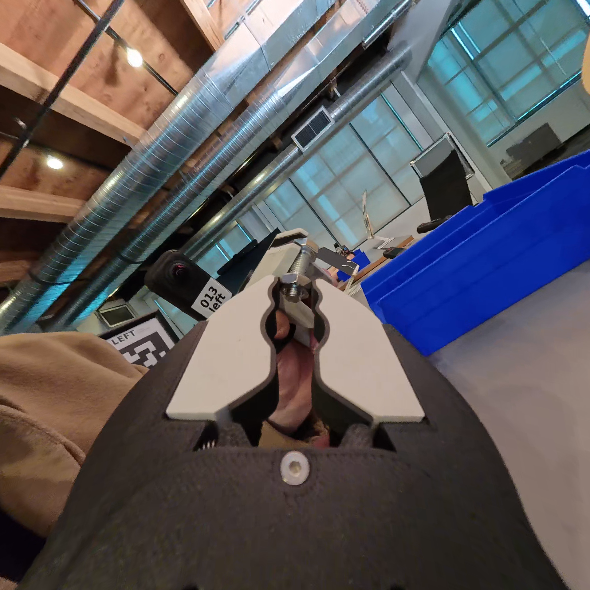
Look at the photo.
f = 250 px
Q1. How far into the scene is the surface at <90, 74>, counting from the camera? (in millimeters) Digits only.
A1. 2179

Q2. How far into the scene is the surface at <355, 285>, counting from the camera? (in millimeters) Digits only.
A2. 1749

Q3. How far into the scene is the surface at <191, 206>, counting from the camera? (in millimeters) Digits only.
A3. 3564

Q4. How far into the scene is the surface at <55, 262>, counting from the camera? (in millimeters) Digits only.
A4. 3014

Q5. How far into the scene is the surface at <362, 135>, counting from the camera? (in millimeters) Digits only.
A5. 4768

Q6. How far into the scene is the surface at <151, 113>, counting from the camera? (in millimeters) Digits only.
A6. 2846

